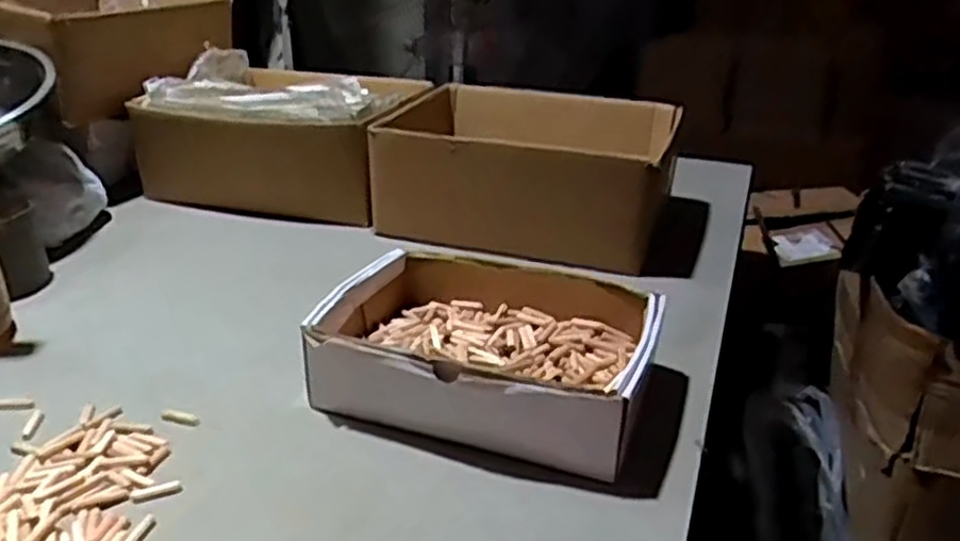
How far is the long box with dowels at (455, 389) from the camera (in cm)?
59.3
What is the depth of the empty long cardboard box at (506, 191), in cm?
96.9
